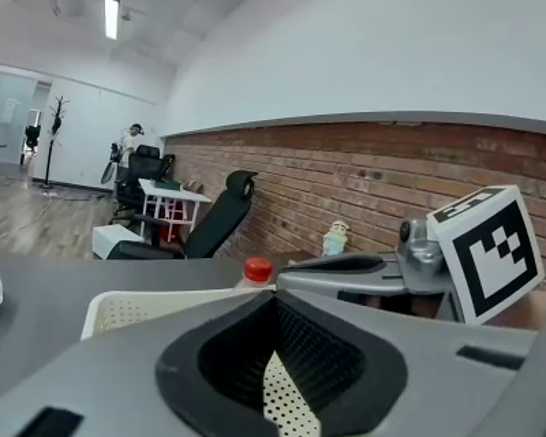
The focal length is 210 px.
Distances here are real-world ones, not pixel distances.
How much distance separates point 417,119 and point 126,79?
5017 mm

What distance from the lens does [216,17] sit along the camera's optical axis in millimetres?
1985

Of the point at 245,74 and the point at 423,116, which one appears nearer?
the point at 423,116

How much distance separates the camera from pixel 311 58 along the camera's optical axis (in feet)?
2.963

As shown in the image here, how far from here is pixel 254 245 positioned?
140.0 cm

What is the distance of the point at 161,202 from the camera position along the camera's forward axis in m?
1.745

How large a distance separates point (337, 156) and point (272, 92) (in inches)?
23.74

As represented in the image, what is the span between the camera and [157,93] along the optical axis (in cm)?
362.0

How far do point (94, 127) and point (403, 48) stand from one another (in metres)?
4.944

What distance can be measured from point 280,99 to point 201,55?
244.4cm

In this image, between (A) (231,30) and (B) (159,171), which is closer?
(A) (231,30)

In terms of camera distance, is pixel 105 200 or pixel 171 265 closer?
pixel 171 265

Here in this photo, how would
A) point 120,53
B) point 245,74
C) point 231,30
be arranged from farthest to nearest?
point 120,53
point 231,30
point 245,74

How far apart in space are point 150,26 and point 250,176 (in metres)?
3.702

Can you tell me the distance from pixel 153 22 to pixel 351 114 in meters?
3.799

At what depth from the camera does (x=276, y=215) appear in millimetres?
1260

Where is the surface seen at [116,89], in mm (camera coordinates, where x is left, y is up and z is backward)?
(3227, 2547, -3088)

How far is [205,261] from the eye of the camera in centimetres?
70.6

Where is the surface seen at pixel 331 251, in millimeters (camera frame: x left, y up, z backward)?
(-234, -138, -826)

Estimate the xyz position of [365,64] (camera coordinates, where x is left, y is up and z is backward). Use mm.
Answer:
(-399, 640, -689)

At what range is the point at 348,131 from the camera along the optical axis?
0.907 m

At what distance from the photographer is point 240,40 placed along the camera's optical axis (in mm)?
1518

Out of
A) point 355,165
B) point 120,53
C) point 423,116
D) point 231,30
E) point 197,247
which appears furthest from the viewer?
point 120,53
